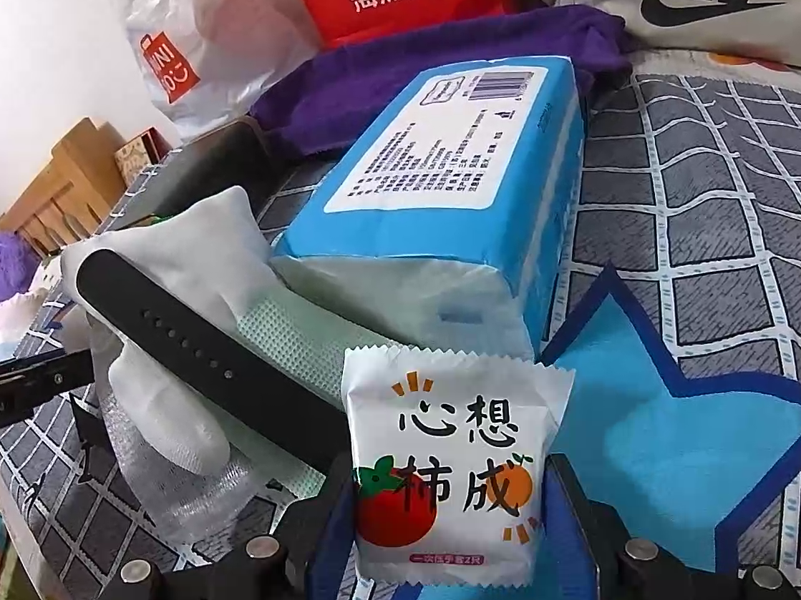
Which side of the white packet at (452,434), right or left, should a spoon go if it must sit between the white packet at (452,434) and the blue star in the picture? right
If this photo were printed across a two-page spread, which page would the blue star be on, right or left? right
